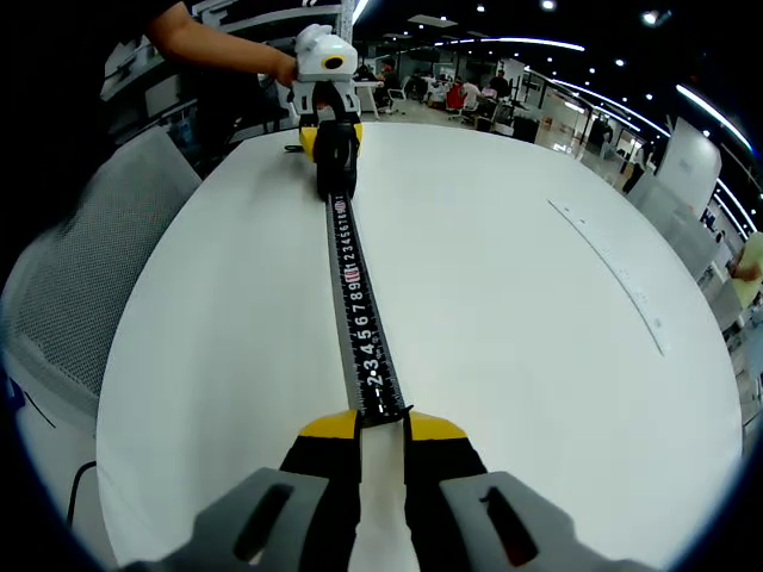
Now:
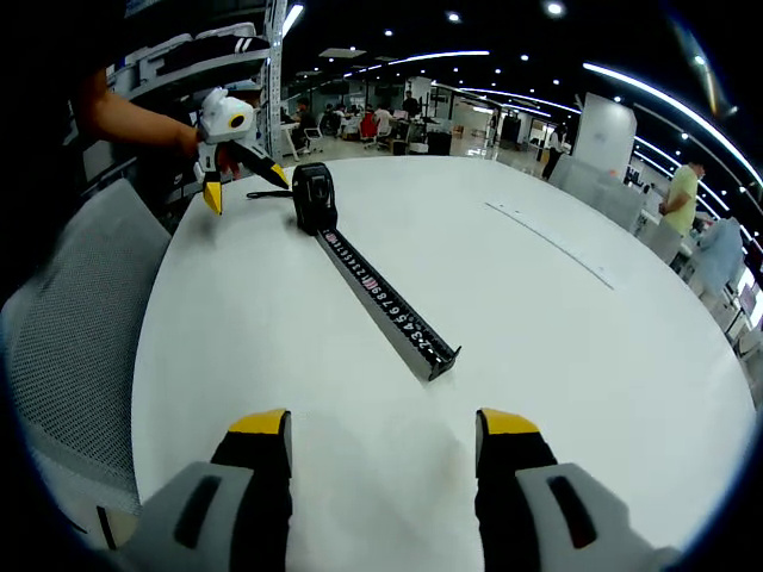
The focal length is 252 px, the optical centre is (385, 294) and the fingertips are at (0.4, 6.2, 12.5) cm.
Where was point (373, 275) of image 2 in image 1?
[360, 266]
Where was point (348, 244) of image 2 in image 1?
[352, 219]
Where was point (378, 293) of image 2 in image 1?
[354, 291]
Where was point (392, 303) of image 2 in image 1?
[363, 310]
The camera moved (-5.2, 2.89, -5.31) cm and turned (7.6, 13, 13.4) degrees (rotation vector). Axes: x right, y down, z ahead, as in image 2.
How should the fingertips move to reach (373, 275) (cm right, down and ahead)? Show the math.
Match in image 1: (360, 266)
Lens distortion: small
With the camera's turn undone = (360, 266) rotated by (-7.6, -13, -13.4) degrees = (298, 313)
Shift in x = 298 - 373 = -75 px
Pixels from centre = 298 - 385 = -87 px
Depth = (focal length * move right - pixels from centre * move ahead) / shift = (252 * (-5.2) - (-87) * (-5.31)) / (-75) = (-1310.4 - 461.97) / (-75) = -1772.37 / (-75) = 23.6 cm
Right of the camera = (x - centre x) * depth / focal length = (373 - 385) * 23.6 / 252 = -1.1 cm
Down from the camera = (y - centre y) * depth / focal length = (275 - 294) * 23.6 / 252 = -1.8 cm
From the fingertips = (right, down, depth) - fingertips = (-1.1, -1.8, 23.6) - (0.4, 6.2, 12.5) = (-1.5, -8.0, 11.1) cm
Between the fingers? no
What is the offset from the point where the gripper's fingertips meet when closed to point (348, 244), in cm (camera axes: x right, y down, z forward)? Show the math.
Match in image 1: (352, 219)
Lens distortion: small
With the camera's turn undone = (352, 219) rotated by (-7.6, -13, -13.4) degrees = (280, 267)
Shift in x = 280 - 348 = -68 px
Pixels from centre = 280 - 385 = -105 px
Depth = (focal length * move right - pixels from centre * move ahead) / shift = (252 * (-5.2) - (-105) * (-5.31)) / (-68) = (-1310.4 - 557.55) / (-68) = -1867.95 / (-68) = 27.5 cm
Right of the camera = (x - centre x) * depth / focal length = (348 - 385) * 27.5 / 252 = -4.0 cm
Down from the camera = (y - centre y) * depth / focal length = (244 - 294) * 27.5 / 252 = -5.5 cm
From the fingertips = (right, down, depth) - fingertips = (-4.0, -5.5, 27.5) - (0.4, 6.2, 12.5) = (-4.4, -11.7, 15.0) cm
Between the fingers? no
